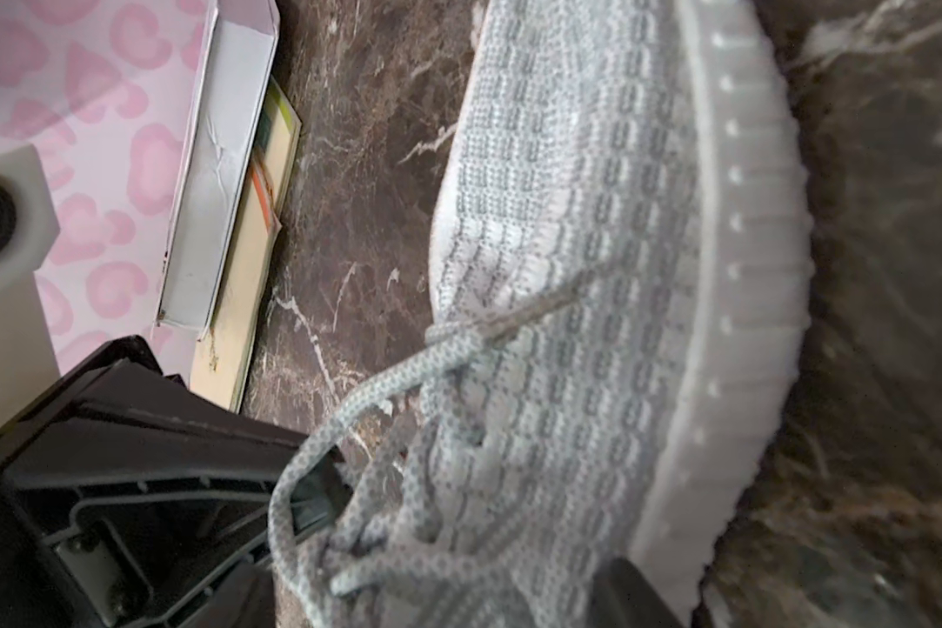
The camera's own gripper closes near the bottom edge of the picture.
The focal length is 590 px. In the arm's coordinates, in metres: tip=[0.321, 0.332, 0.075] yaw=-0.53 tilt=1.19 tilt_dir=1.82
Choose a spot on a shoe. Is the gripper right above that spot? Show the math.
Shoe: pixel (602, 370)
Spot straight below the gripper: (485, 591)
Error right in the picture: about 0.016 m
Error up in the picture: about 0.035 m
Picture right, in the arm's axes = (cos(yaw), sin(yaw)) = (cos(-0.53), sin(-0.53)) = (0.863, -0.506)
Picture up, in the arm's axes = (-sin(yaw), cos(yaw)) = (0.506, 0.863)
Move = error right * picture right + error up * picture up = 0.016 * (0.863, -0.506) + 0.035 * (0.506, 0.863) = (0.032, 0.022) m
Target = tip + move = (0.321, 0.332) + (0.032, 0.022) = (0.353, 0.354) m
Length of the move = sqrt(0.032^2 + 0.022^2) = 0.039 m
Lined up (within 0.02 m)? 0.039 >= 0.02, so no
